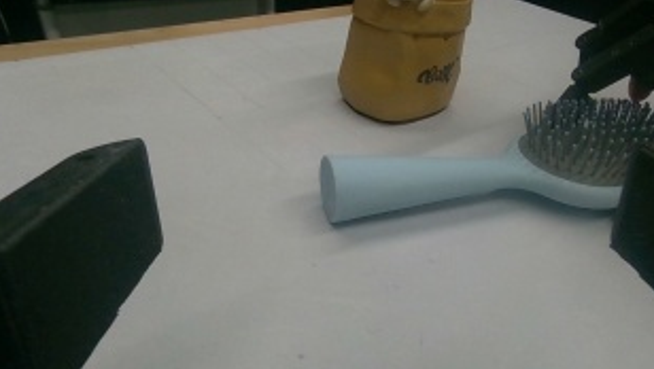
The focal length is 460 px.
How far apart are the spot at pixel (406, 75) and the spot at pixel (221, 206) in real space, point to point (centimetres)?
Close to 13.9 centimetres.
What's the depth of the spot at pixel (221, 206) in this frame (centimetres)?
Depth: 22.2 centimetres.
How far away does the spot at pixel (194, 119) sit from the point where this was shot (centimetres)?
About 29.2 centimetres from the camera.
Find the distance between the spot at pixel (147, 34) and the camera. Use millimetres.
It's about 459 millimetres away.
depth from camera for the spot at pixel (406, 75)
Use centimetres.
Its depth is about 28.2 centimetres.
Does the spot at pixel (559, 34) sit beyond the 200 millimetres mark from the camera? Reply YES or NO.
YES
